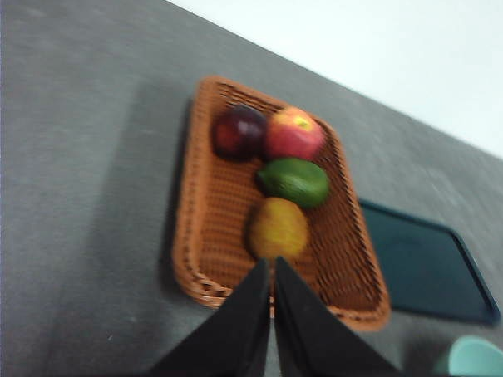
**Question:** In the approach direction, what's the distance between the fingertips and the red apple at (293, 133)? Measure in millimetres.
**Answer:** Roughly 313 mm

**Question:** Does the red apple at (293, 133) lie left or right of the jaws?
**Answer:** Right

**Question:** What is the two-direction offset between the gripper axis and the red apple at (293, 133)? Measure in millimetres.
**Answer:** Right: 22 mm, then down: 31 mm

